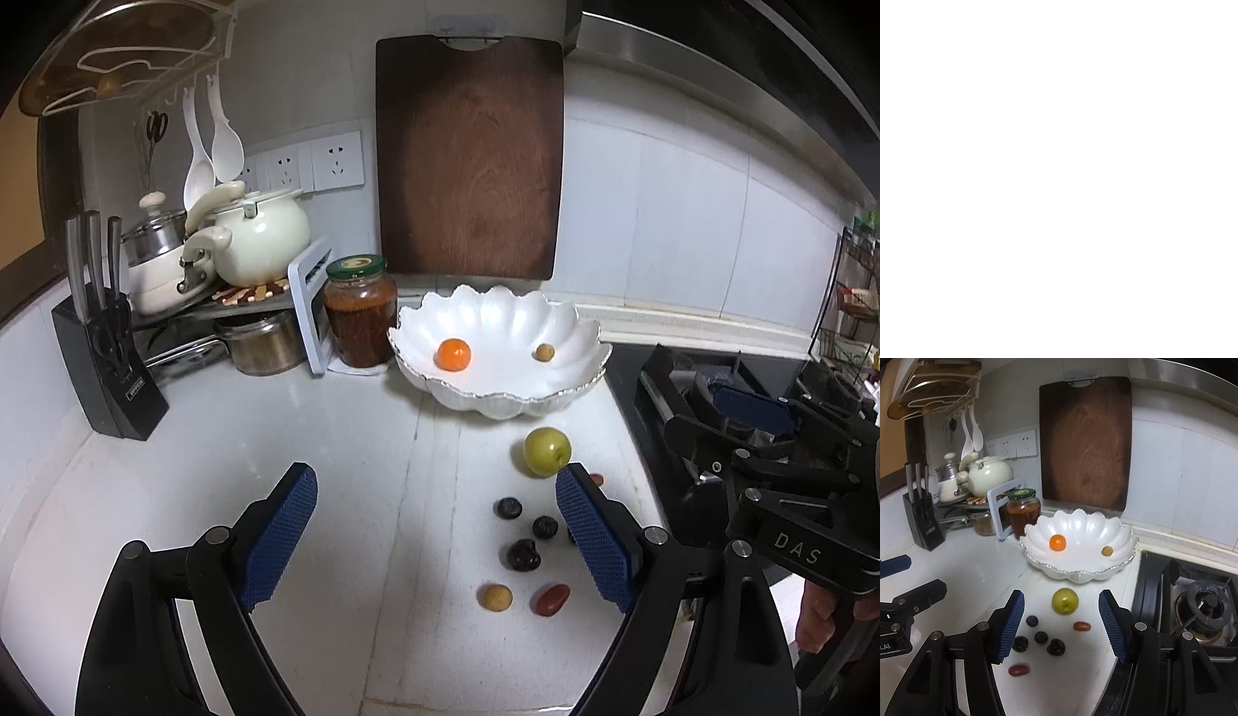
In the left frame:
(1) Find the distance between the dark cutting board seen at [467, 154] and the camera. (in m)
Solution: 0.400 m
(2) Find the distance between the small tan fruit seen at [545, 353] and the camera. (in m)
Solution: 0.454 m
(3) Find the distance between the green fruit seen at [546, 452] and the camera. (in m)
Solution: 0.296 m
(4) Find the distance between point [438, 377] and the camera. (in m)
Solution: 0.438 m
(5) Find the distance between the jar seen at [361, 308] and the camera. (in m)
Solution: 0.414 m
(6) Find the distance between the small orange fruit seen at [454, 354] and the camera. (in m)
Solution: 0.436 m
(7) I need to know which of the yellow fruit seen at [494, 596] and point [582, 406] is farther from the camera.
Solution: Point [582, 406]
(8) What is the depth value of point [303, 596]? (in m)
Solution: 0.218 m
